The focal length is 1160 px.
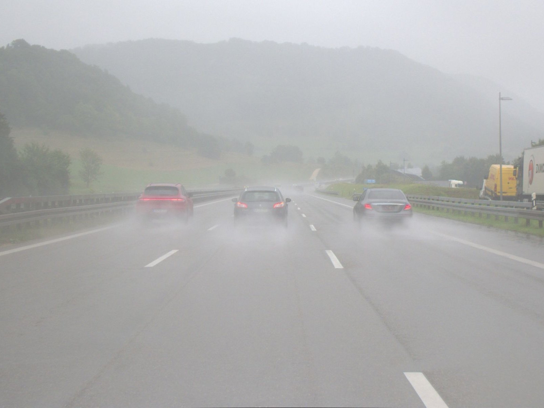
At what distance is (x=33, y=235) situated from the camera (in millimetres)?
31594

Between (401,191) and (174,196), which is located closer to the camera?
(401,191)

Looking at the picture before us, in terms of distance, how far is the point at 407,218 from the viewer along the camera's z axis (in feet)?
126

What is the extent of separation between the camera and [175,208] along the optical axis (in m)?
42.4

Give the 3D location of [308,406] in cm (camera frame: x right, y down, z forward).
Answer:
(25, 137, 798)

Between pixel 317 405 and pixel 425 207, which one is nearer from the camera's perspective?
pixel 317 405

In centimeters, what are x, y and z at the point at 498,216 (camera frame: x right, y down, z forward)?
(946, 51, 4861)

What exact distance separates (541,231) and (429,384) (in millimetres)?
28538

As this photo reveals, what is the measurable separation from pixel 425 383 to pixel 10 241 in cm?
2245

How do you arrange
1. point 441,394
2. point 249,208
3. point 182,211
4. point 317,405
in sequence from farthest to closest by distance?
point 182,211 > point 249,208 > point 441,394 > point 317,405

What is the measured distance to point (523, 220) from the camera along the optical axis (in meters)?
43.3

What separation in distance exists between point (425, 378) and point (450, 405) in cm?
111

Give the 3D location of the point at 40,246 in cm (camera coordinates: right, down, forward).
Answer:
(-549, 101, 2768)

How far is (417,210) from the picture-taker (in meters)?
38.8

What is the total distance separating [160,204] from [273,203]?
735cm

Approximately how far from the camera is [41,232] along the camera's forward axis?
109 feet

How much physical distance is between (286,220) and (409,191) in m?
4.96

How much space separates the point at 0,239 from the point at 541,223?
19.5 metres

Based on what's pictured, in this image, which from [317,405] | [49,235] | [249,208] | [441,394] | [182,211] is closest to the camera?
[317,405]

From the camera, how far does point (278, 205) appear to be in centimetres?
3653

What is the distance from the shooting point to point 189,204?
4253 cm

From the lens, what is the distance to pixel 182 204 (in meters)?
42.3
